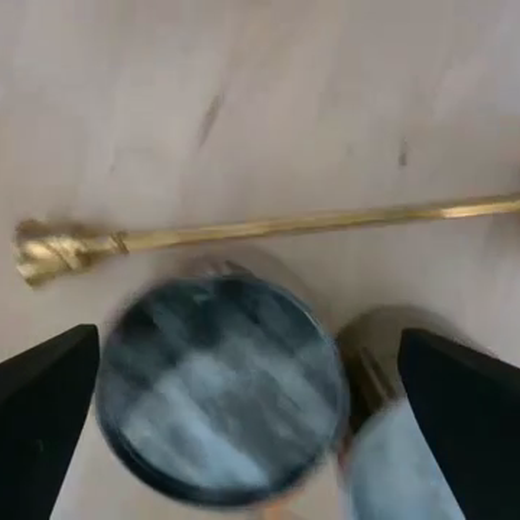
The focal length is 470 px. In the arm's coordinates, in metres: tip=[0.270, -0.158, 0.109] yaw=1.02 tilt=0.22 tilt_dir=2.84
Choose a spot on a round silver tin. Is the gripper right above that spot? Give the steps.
Round silver tin: at (221, 389)
Going straight down, the gripper lands at: (243, 313)
Error right in the image ≈ -0.006 m
Error up in the image ≈ -0.024 m
Image right, in the arm's axes = (cos(yaw), sin(yaw)) = (cos(1.02), sin(1.02)) = (0.523, 0.852)
Image up, in the arm's axes = (-sin(yaw), cos(yaw)) = (-0.852, 0.523)
Move = error right × image right + error up × image up = -0.006 × (0.523, 0.852) + (-0.024) × (-0.852, 0.523) = (0.017, -0.018) m
Goal = tip + move = (0.270, -0.158) + (0.017, -0.018) = (0.287, -0.176) m
Length of the move = √(0.017² + (-0.018)²) = 0.025 m
Lined up (within 0.02 m)? 0.025 ≥ 0.02, so no
